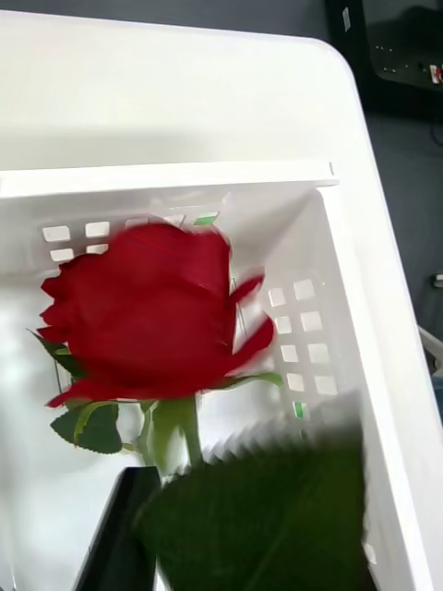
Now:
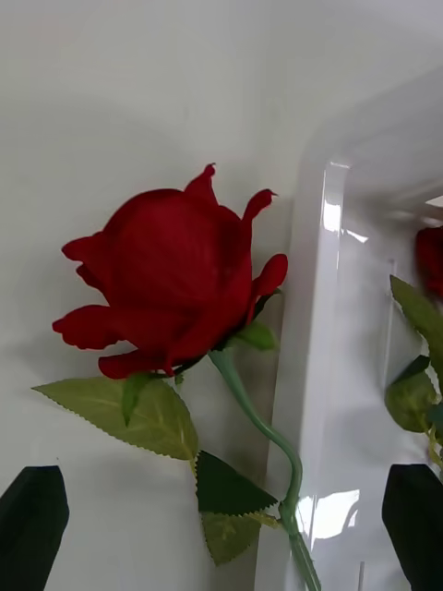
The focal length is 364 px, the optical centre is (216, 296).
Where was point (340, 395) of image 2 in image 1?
[36, 423]
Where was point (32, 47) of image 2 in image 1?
out of view
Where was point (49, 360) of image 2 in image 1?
out of view
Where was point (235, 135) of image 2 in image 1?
out of view
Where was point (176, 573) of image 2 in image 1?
out of view
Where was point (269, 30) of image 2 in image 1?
out of view
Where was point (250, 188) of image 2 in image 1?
out of view
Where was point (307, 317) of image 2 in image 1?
out of view
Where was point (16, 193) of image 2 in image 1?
out of view
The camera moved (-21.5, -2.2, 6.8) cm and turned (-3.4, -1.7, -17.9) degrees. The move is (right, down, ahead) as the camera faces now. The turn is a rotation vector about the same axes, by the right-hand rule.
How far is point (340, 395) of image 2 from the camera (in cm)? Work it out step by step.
Same point in image 1: (36, 423)
Lens distortion: small
Corrected for the turn = (36, 423) rotated by (3.4, 1.7, 17.9) degrees = (26, 340)
Disparity in x = 26 - 340 = -314 px
Pixels from centre = 26 - 216 = -190 px
Depth = (focal length × move right - pixels from centre × move ahead) / disparity = (364 × (-21.5) - (-190) × 6.8) / (-314) = (-7826 - (-1292)) / (-314) = -6534 / (-314) = 20.8 cm
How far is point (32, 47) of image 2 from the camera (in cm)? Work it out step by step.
Same point in image 1: out of view, so can't triangulate
Depth by eye ≈ 15.6 cm
